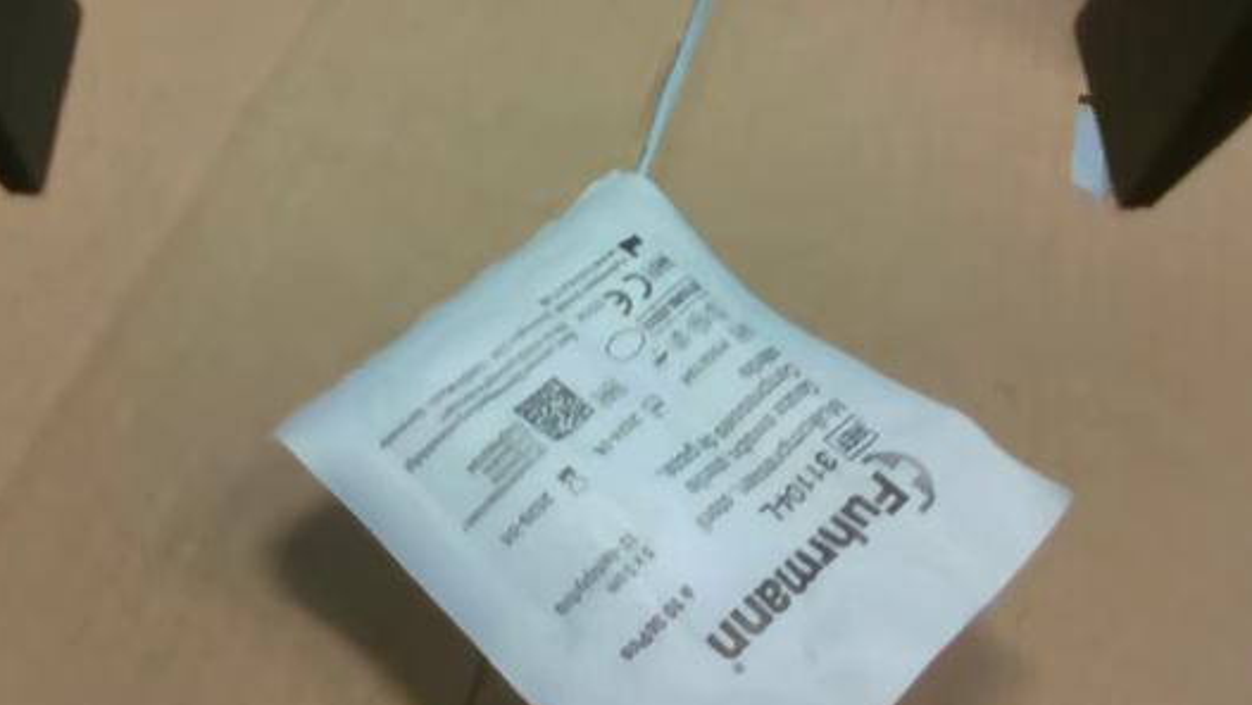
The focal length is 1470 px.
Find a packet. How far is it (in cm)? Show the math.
Position in the image: (677, 484)
Edge pixels: (463, 293), (900, 697)
Span in the image = sqrt((900 - 463)^2 + (697 - 293)^2) = 595 px
Actual span: about 8.0 cm
Distance = focal length * actual span / span in the image = 1470 * 8.0 / 595 = 19.8 cm
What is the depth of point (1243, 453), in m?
0.246
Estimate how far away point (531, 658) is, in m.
0.181
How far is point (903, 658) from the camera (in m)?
0.179
